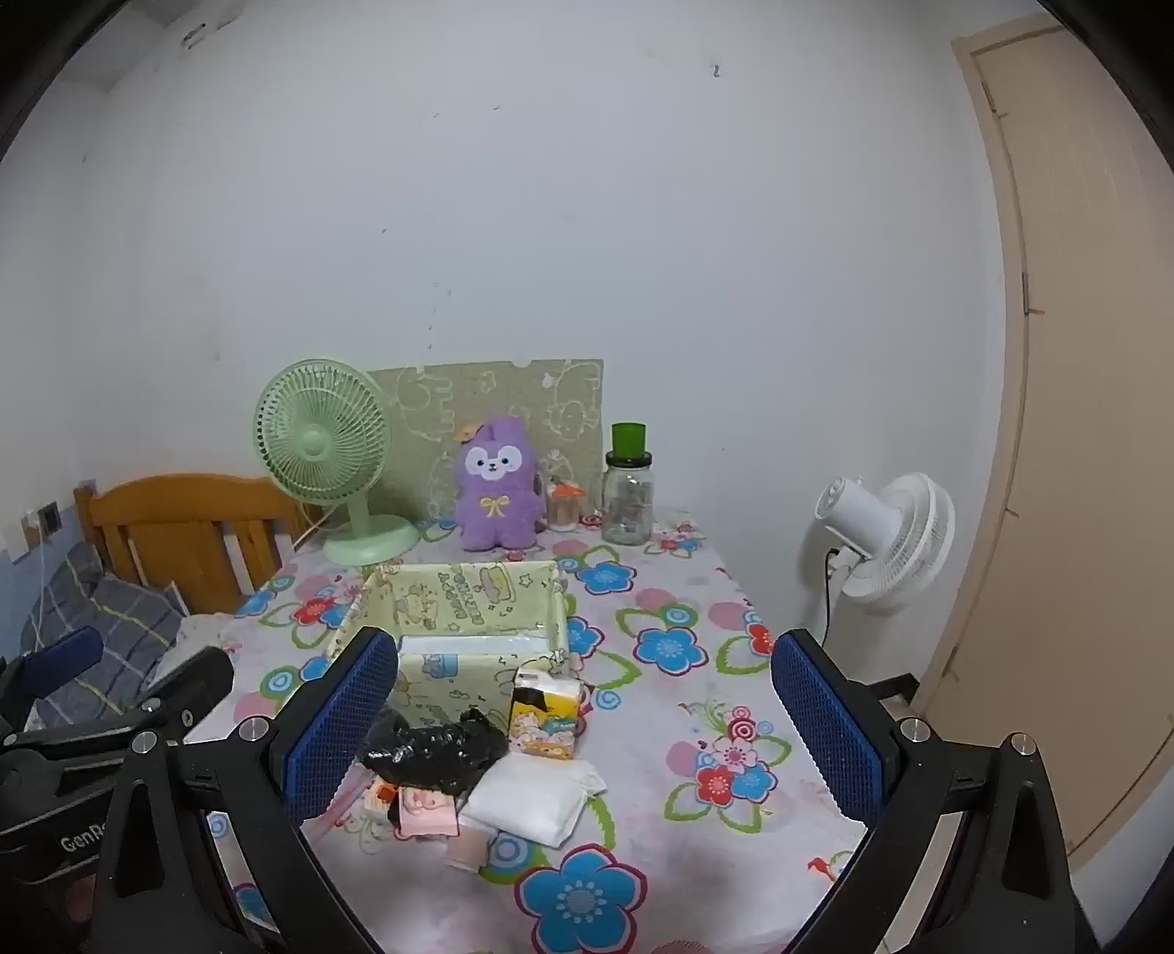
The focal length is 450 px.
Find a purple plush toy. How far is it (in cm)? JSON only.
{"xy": [499, 505], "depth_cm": 68.3}
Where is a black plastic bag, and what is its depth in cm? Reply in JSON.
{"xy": [450, 756], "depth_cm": 26.6}
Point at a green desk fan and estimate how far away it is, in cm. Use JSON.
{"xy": [320, 422], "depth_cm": 52.7}
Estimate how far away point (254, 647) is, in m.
0.431
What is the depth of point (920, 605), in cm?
100.8
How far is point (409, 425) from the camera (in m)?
0.762
